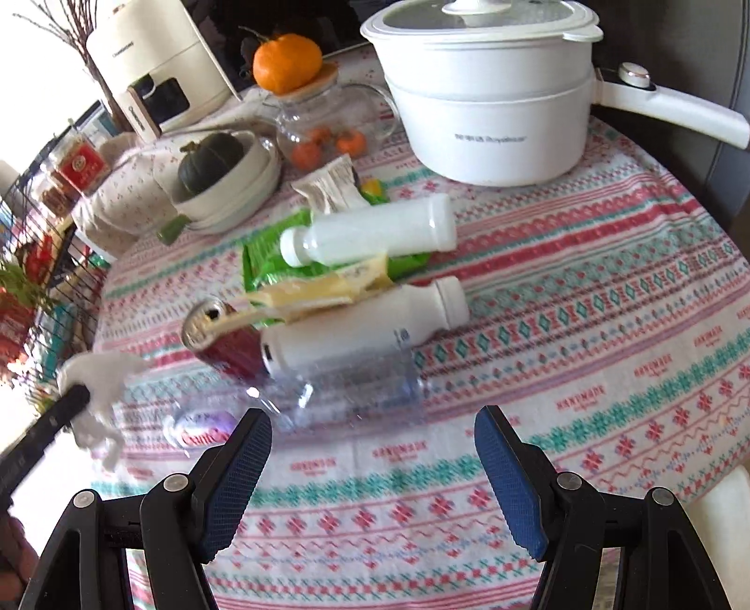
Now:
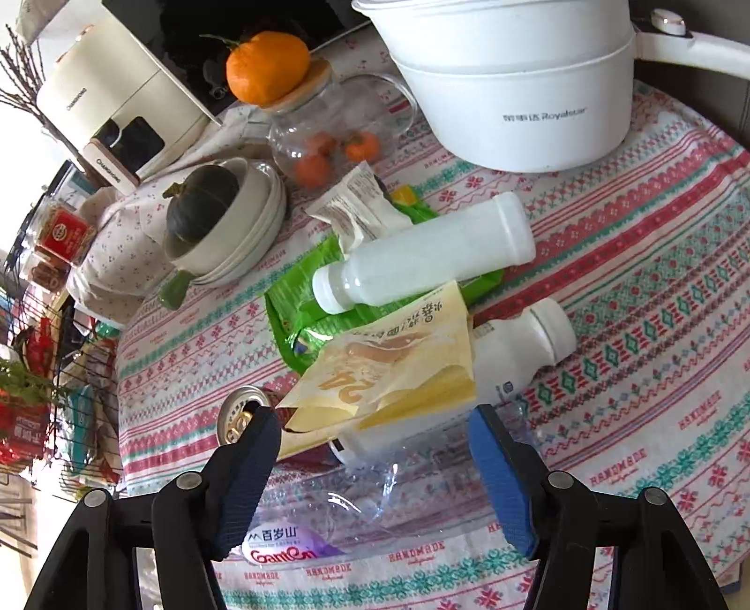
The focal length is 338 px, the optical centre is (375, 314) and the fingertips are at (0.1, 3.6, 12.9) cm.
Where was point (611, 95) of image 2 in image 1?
[554, 131]
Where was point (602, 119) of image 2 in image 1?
[541, 150]
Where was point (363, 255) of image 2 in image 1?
[322, 223]
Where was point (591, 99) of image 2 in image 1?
[532, 131]
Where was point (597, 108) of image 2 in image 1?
[537, 139]
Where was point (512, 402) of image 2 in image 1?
[408, 351]
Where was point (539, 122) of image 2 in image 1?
[484, 144]
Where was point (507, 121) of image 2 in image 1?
[458, 139]
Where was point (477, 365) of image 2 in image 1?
[383, 312]
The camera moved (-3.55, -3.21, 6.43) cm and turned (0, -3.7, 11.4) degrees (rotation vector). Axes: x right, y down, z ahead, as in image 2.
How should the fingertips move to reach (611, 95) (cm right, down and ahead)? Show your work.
Same point in image 1: (554, 131)
Lens distortion: too large to triangulate
Depth ≈ 16.4 cm
Right of the camera ≈ 17.6 cm
Down from the camera ≈ -16.3 cm
Offset = (right, down, depth) - fingertips = (17.6, -16.3, 16.4) - (0.1, 3.6, 12.9) = (17.5, -19.9, 3.5) cm
Between the fingers? no
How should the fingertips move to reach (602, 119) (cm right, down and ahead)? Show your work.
Same point in image 1: (541, 150)
Lens distortion: too large to triangulate
Depth ≈ 18.3 cm
Right of the camera ≈ 17.4 cm
Down from the camera ≈ -14.9 cm
Offset = (right, down, depth) - fingertips = (17.4, -14.9, 18.3) - (0.1, 3.6, 12.9) = (17.3, -18.5, 5.4) cm
Between the fingers? no
